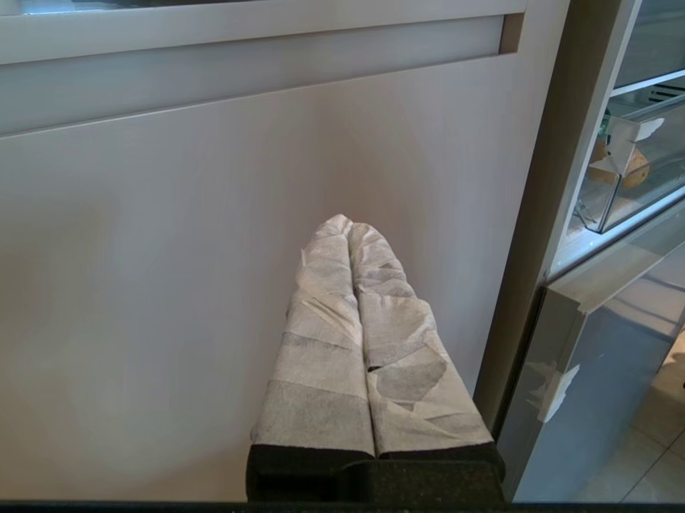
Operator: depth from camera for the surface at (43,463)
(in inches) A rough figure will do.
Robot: 11 inches
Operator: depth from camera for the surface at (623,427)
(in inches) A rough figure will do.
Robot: 47 inches
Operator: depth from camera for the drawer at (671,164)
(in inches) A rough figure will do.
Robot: 30 inches
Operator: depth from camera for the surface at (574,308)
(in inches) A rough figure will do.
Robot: 23 inches
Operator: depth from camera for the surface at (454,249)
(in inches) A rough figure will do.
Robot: 19 inches
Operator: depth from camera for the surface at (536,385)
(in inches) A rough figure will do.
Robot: 26 inches
